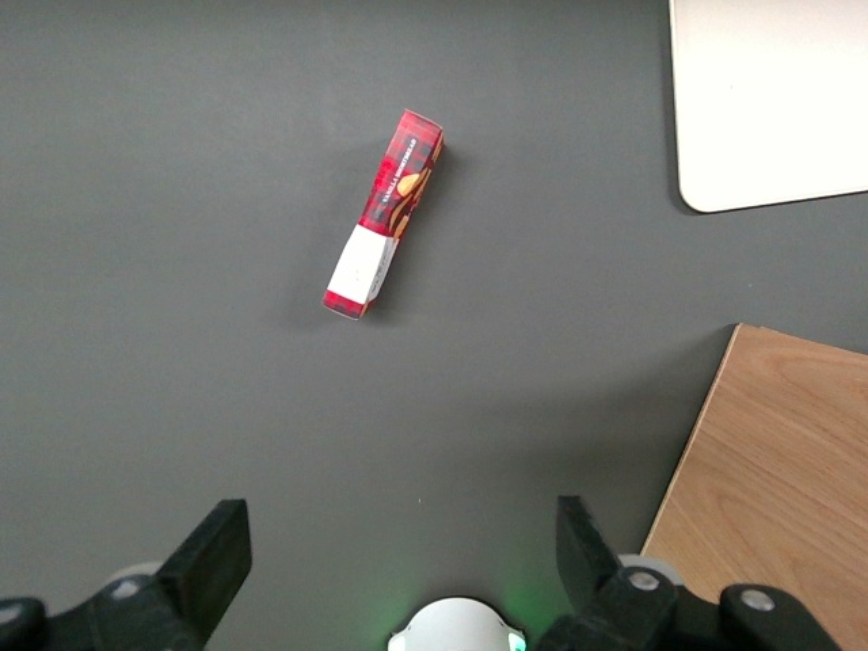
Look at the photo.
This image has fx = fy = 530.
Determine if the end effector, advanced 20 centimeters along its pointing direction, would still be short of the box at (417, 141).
yes
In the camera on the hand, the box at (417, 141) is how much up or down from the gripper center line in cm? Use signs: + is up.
17.8
